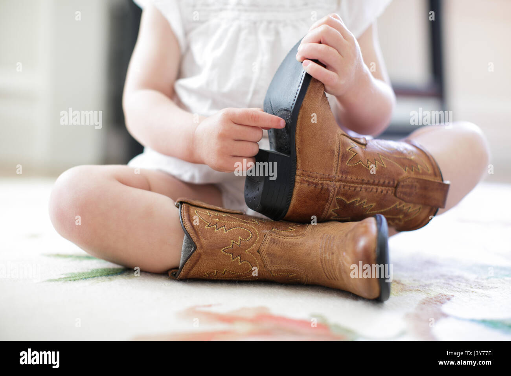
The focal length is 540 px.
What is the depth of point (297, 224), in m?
0.486
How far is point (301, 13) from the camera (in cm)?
61.2
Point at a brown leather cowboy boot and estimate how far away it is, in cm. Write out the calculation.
Position in the image: (283, 251)
Opposite edges: (184, 240), (388, 262)
Size in pixels = √((388 - 184)² + (262 - 240)²) = 205 px
Actual size ≈ 17.5 cm
Depth = focal length × actual size / size in pixels = 540 × 17.5 / 205 = 46.1 cm
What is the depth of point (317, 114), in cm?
47.8
